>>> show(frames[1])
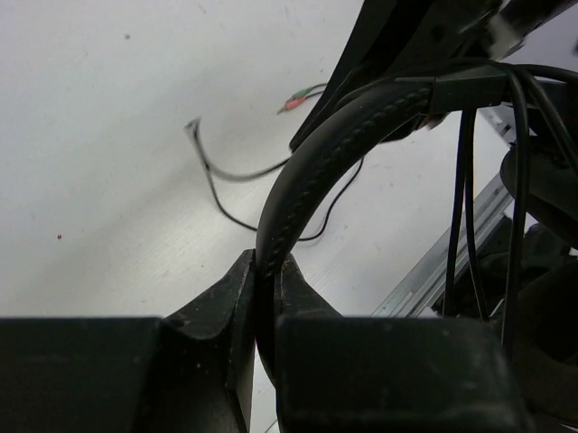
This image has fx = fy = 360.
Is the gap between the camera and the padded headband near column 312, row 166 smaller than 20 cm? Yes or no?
Yes.
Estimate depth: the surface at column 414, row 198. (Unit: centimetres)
51.7 cm.
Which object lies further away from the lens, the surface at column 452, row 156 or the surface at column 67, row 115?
The surface at column 452, row 156.
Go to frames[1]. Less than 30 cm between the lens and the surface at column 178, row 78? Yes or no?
No.
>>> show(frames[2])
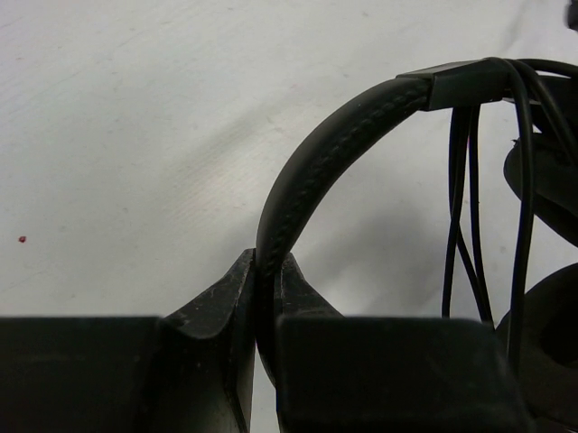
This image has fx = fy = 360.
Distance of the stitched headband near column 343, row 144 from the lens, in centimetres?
10.3 cm.
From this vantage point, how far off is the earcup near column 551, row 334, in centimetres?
14.6 cm.
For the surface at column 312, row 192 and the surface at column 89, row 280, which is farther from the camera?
The surface at column 89, row 280.
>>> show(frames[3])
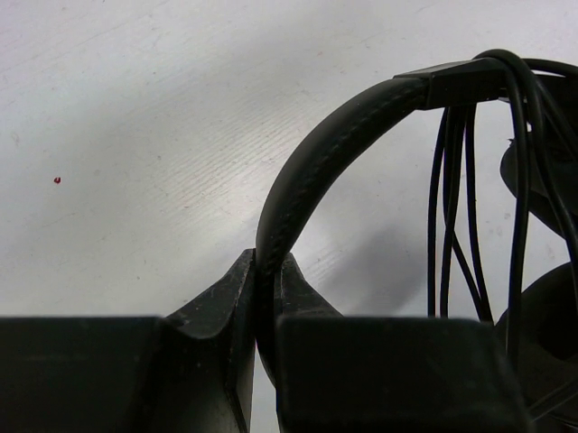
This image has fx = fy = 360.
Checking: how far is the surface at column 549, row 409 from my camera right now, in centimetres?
14.0 cm.
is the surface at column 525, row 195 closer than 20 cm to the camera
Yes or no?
Yes.
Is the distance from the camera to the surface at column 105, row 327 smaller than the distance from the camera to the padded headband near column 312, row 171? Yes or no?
Yes.
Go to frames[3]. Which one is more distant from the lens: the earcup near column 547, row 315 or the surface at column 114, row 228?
The surface at column 114, row 228.
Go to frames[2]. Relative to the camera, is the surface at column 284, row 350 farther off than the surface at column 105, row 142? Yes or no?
No.
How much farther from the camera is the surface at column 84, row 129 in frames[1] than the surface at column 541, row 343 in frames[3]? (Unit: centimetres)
26.4 cm.
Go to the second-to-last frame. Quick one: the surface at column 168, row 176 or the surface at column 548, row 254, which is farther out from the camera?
The surface at column 548, row 254.
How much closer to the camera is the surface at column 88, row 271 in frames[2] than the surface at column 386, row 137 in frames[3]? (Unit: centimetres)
4.6 cm.
